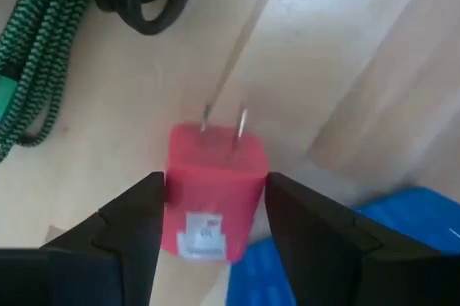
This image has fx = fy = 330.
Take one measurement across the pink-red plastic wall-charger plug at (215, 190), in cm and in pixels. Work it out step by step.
Real size ≈ 4.8 cm
Opposite edges: (210, 258), (220, 126)
Size in pixels = √((220 − 210)² + (258 − 126)²) = 132 px
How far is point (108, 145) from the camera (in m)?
0.135
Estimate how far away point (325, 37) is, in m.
0.115
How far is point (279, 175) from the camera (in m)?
0.102
